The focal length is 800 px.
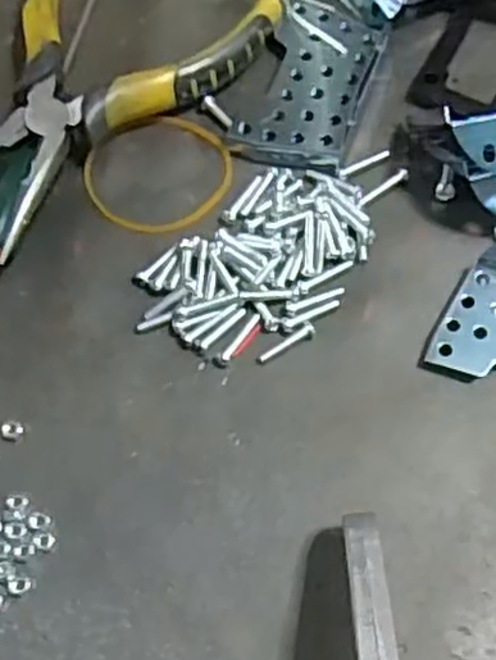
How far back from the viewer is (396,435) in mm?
279

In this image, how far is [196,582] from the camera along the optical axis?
266mm

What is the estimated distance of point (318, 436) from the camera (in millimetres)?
283

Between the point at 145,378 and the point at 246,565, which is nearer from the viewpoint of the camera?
the point at 246,565

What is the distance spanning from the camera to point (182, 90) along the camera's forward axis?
1.075ft

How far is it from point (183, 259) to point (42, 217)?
63mm

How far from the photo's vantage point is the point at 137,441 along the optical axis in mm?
288

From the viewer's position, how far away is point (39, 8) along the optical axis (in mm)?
336

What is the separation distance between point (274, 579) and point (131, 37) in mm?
231

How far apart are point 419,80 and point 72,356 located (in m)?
0.176

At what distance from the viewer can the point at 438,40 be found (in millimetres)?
345

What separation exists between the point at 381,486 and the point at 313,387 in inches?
1.74

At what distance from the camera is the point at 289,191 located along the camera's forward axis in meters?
0.314

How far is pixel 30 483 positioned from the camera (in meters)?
0.284

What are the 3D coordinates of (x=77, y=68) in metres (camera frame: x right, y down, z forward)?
(-0.068, -0.103, 0.352)

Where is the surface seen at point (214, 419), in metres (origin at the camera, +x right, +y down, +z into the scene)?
(-0.012, 0.033, 0.290)

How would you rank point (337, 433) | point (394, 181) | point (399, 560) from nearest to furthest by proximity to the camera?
1. point (399, 560)
2. point (337, 433)
3. point (394, 181)

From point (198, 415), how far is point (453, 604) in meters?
0.111

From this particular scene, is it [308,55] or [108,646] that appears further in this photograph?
[308,55]

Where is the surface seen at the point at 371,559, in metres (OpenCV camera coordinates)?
(0.036, 0.068, 0.229)

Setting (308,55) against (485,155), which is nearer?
(485,155)

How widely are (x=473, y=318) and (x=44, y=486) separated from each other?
0.164 meters

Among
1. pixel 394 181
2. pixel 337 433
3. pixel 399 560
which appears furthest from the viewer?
pixel 394 181
